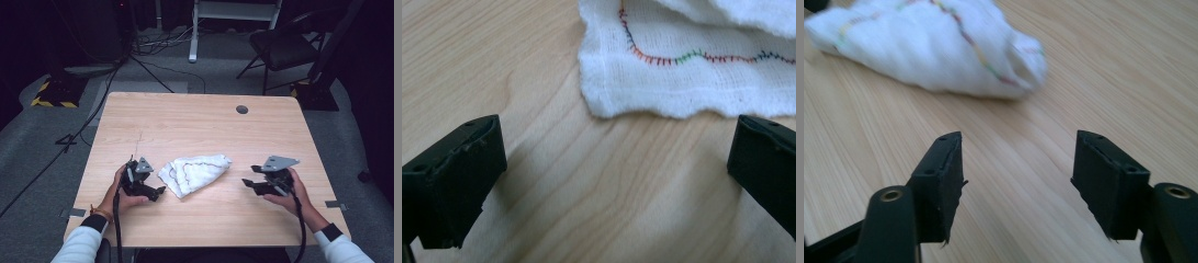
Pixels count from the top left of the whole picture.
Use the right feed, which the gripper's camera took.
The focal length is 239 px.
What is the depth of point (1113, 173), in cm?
7.4
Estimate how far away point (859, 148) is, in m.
0.169
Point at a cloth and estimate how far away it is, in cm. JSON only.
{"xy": [932, 46], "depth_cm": 17.1}
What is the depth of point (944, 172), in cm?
7.3
